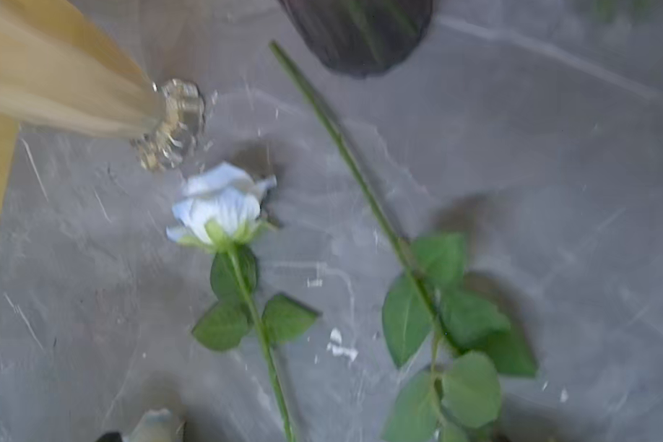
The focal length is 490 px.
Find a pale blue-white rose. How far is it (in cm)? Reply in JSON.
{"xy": [219, 217], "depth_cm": 36.3}
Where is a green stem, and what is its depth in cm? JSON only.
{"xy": [233, 258], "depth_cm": 38.8}
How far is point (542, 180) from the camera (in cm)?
29.5
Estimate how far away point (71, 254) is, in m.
0.525
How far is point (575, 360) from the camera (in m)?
0.261
